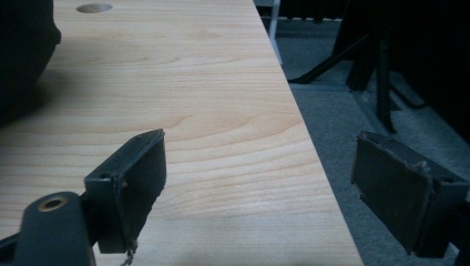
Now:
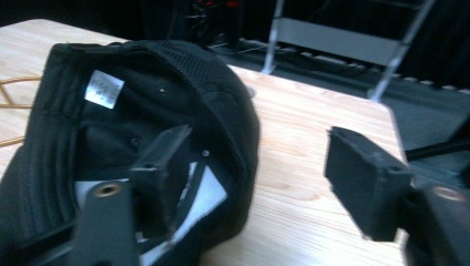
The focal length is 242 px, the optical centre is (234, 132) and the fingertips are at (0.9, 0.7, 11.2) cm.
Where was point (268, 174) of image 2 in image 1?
[125, 54]
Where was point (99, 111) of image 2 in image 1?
out of view
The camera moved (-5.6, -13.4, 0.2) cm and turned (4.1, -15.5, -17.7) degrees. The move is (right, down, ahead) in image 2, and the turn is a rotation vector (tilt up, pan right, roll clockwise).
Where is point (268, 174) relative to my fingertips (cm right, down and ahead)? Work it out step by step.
In image 1: (125, 54)
Lens distortion: small
Corrected for the turn = (125, 54) rotated by (-4.1, 15.5, 17.7) degrees = (220, 60)
Shift in y = 60 − 174 = -114 px
Pixels from centre = 60 − 132 = -72 px
Depth = (focal length × move down − pixels from centre × move ahead) ÷ shift = (242 × (-13.4) − (-72) × 0.2) ÷ (-114) = (-3242.8 − (-14.4)) ÷ (-114) = -3228.4 ÷ (-114) = 28.3 cm
Right of the camera = (x − centre x) × depth ÷ focal length = (268 − 234) × 28.3 ÷ 242 = 4.0 cm
Down from the camera = (y − centre y) × depth ÷ focal length = (174 − 132) × 28.3 ÷ 242 = 4.9 cm
Offset = (right, down, depth) − fingertips = (4.0, 4.9, 28.3) − (0.9, 0.7, 11.2) = (3.1, 4.2, 17.1) cm
Between the fingers? no
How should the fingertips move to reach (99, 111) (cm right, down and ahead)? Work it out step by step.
In image 1: out of view, so can't triangulate
Estimated depth ≈ 22.7 cm
Right of the camera = (x − centre x) × depth ÷ focal length = (99 − 234) × 22.7 ÷ 242 = -12.7 cm
Down from the camera = (y − centre y) × depth ÷ focal length = (111 − 132) × 22.7 ÷ 242 = -2.0 cm
Offset = (right, down, depth) − fingertips = (-12.7, -2.0, 22.7) − (0.9, 0.7, 11.2) = (-13.6, -2.7, 11.5) cm
Between the fingers? no
